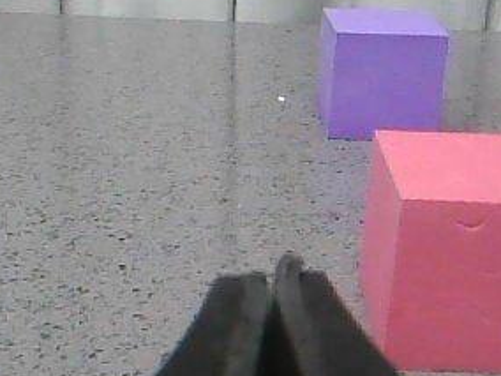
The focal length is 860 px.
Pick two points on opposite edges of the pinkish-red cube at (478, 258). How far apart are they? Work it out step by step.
True size ≈ 8.0 cm
Edges: (474, 369), (483, 135)
Size in the image = √((483 − 474)² + (369 − 135)²) = 234 px
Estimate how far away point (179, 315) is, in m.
0.30
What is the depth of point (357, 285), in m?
0.33
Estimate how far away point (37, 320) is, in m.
0.29
